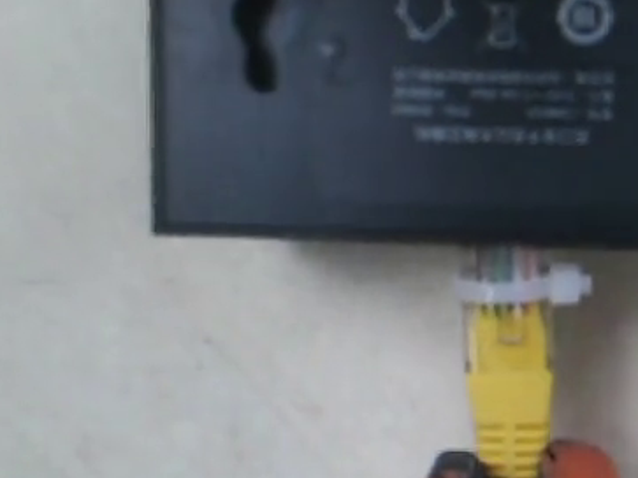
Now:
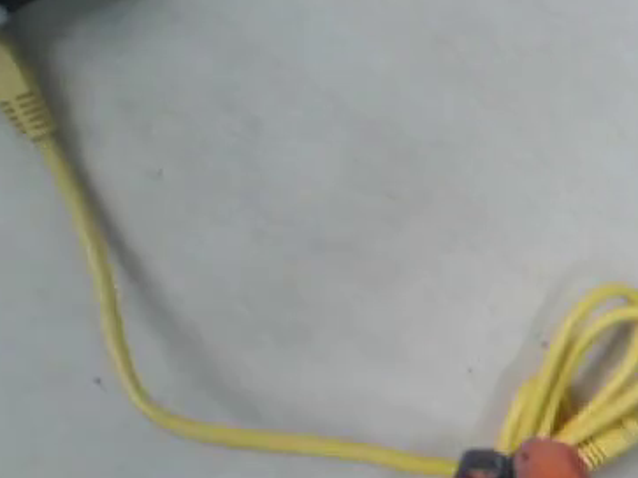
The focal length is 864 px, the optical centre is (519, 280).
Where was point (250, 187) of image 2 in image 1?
out of view
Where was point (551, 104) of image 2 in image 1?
out of view
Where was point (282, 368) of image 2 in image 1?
out of view
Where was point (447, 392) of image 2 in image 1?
out of view
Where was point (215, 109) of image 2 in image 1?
out of view
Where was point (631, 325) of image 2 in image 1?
out of view
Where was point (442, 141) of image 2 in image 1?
out of view
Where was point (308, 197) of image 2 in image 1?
out of view
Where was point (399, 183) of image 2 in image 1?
out of view
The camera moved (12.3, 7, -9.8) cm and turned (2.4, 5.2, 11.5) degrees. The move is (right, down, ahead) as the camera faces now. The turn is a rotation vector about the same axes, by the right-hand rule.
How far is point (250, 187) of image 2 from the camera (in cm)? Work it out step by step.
Same point in image 1: out of view, so can't triangulate
Depth by eye ≈ 24.5 cm
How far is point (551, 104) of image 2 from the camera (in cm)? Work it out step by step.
Same point in image 1: out of view, so can't triangulate
Depth by eye ≈ 24.9 cm
